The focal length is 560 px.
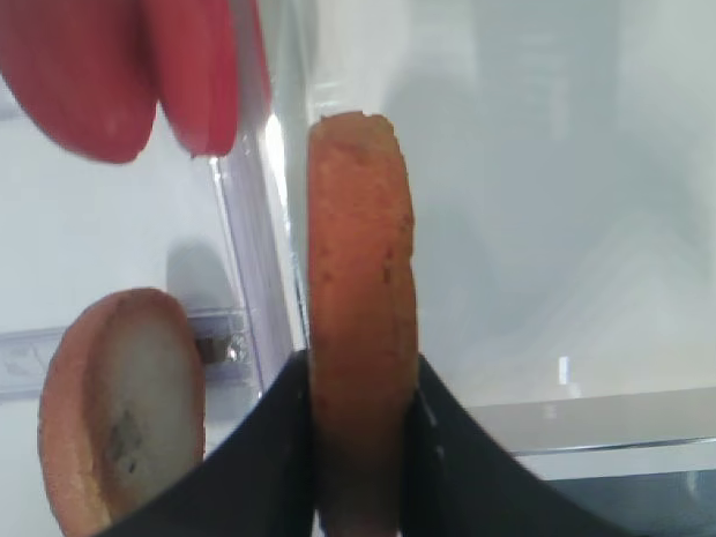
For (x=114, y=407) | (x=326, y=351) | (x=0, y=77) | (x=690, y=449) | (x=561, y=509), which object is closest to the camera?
(x=561, y=509)

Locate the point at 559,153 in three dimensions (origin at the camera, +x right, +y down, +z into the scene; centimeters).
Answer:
(8.0, -4.6, 22.5)

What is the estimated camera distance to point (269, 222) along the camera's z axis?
24.2 cm

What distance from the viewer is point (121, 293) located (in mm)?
208

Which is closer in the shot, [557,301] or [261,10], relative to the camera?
[261,10]

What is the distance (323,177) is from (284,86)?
5.69 inches

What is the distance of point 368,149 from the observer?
9.1cm

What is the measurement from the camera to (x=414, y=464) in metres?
0.09

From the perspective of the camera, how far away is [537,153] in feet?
0.74

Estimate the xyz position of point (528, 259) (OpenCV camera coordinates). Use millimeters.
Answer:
(73, -4, 243)

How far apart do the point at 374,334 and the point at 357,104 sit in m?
0.16

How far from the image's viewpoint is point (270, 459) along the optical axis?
0.08 metres

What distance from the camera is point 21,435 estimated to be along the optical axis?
0.971 feet

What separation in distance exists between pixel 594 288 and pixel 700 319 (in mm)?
46

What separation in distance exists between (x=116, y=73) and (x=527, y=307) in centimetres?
18.5

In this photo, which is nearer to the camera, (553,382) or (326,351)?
(326,351)

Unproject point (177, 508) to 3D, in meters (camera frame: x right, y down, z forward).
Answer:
(-0.020, 0.027, 0.066)

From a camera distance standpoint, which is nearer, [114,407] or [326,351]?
[326,351]

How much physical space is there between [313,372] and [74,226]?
206mm

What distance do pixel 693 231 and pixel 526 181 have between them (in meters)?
0.07

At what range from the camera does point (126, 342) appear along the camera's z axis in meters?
0.20

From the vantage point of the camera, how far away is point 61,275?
26.2 centimetres

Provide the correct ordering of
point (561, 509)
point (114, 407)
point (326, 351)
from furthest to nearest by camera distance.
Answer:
point (114, 407)
point (326, 351)
point (561, 509)
